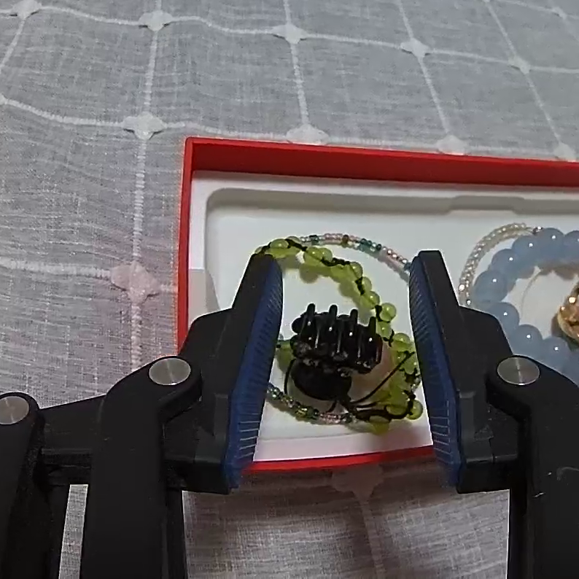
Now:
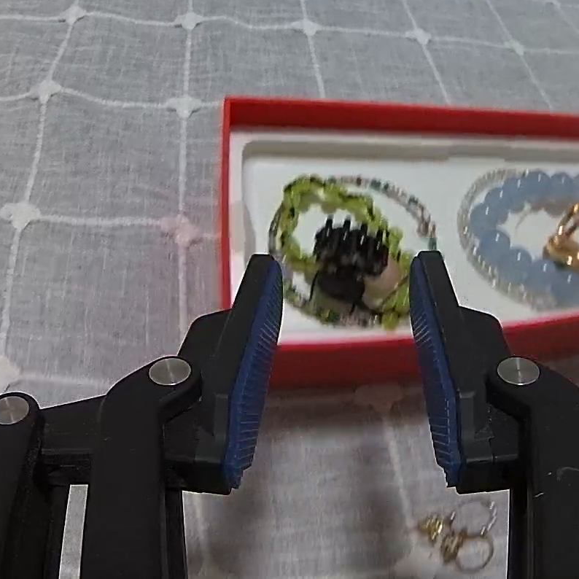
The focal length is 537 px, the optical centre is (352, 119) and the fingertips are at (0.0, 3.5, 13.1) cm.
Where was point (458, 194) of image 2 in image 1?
[461, 255]
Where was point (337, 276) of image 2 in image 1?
[319, 370]
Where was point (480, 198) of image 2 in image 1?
[487, 261]
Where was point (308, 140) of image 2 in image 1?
[287, 190]
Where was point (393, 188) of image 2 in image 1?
[386, 250]
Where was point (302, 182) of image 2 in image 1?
[279, 246]
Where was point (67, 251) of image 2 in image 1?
[5, 301]
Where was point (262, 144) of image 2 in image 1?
[231, 193]
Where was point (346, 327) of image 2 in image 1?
[325, 424]
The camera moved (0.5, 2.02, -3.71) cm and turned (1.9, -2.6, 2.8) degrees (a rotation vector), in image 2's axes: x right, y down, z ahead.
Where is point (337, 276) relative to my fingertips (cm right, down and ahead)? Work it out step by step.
Match in image 1: (319, 370)
Lens distortion: too large to triangulate
Estimated depth ≈ 16.2 cm
Right of the camera ≈ -0.4 cm
Down from the camera ≈ 4.9 cm
From the fingertips = (right, down, depth) - fingertips = (-0.4, 4.9, 16.2) - (0.0, 3.5, 13.1) = (-0.4, 1.4, 3.1) cm
Is that point where the fingertips would close? no
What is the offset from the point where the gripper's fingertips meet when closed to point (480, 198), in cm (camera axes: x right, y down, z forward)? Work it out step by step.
Match in image 1: (487, 261)
Lens distortion: small
Without the rotation = (487, 261) rotated by (-1.9, 2.6, -2.8) degrees = (522, 275)
Disparity in y = 275 - 198 = 77 px
Pixels from centre = 275 - 119 = 156 px
Depth = (focal length * move down - pixels from centre * move ahead) / disparity = (537 * 2.02 - 156 * (-3.71)) / 77 = (1084.74 - (-578.76)) / 77 = 1663.5 / 77 = 21.6 cm
Right of the camera ≈ 5.3 cm
Down from the camera ≈ 3.3 cm
From the fingertips = (right, down, depth) - fingertips = (5.3, 3.3, 21.6) - (0.0, 3.5, 13.1) = (5.3, -0.2, 8.5) cm
Is that point where the fingertips would close? no
